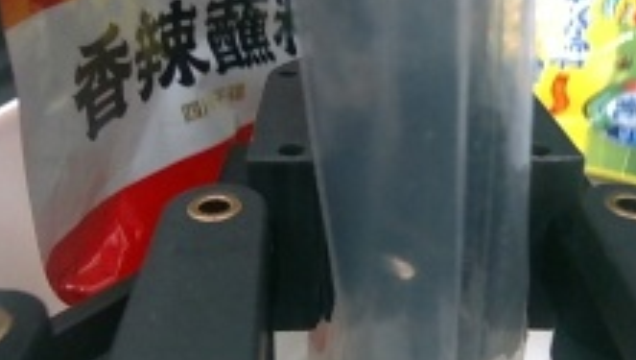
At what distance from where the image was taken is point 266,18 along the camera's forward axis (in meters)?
0.21

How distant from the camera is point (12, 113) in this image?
19.2 cm

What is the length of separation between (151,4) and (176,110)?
0.03 m

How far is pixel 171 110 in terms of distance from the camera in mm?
188

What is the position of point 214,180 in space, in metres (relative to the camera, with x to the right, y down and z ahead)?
(-0.032, 0.000, 0.199)

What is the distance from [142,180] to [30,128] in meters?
0.05

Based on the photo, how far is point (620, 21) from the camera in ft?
0.97

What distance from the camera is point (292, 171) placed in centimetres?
8.2

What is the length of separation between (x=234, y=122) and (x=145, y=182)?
1.41 inches

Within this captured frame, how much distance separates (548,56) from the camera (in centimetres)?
30.3

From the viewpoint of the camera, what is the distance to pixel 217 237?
7.1cm

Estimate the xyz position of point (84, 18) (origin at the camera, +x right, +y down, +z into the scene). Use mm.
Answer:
(-52, -36, 141)

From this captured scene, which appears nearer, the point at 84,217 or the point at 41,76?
the point at 41,76

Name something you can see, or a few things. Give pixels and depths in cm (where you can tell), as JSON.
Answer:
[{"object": "clear bag", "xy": [410, 84]}, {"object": "red printed pouch", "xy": [145, 12], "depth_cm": 16.5}]

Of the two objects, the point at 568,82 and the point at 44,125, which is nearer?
the point at 44,125

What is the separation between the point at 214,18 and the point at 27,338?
148mm

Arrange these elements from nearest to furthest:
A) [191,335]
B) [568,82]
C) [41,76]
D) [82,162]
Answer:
[191,335] → [41,76] → [82,162] → [568,82]

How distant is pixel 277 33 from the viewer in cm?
21.2
